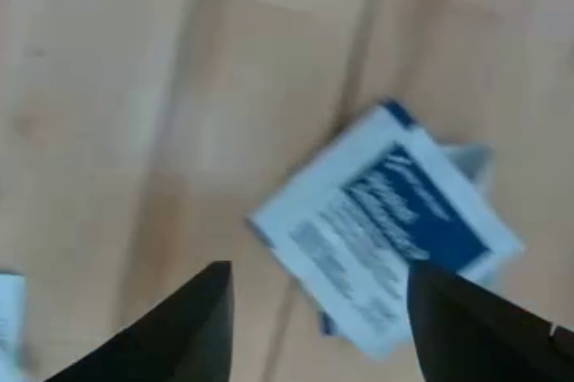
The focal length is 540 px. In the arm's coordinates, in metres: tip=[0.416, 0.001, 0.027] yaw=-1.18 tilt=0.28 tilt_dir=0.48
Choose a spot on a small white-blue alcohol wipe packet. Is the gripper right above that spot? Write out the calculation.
Small white-blue alcohol wipe packet: at (378, 209)
Spot straight below the gripper: (325, 262)
Error right in the image: about 0.013 m
Error up in the image: about 0.014 m
Image right, in the arm's axes = (cos(yaw), sin(yaw)) = (cos(-1.18), sin(-1.18)) = (0.381, -0.925)
Image up, in the arm's axes = (-sin(yaw), cos(yaw)) = (0.925, 0.381)
Move = error right * image right + error up * image up = 0.013 * (0.381, -0.925) + 0.014 * (0.925, 0.381) = (0.018, -0.007) m
Goal = tip + move = (0.416, 0.001) + (0.018, -0.007) = (0.434, -0.006) m
Distance to move = sqrt(0.018^2 + (-0.007)^2) = 0.019 m
Lined up (within 0.02 m)? 0.019 < 0.02, so yes
